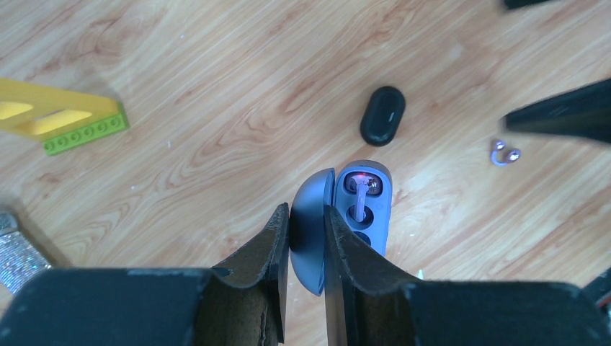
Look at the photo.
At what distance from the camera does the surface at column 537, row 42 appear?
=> 35 centimetres
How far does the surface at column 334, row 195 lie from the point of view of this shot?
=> 15 centimetres
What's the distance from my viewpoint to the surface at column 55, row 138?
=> 35 centimetres
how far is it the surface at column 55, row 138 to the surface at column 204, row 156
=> 17 centimetres
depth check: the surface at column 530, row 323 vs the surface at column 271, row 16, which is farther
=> the surface at column 271, row 16
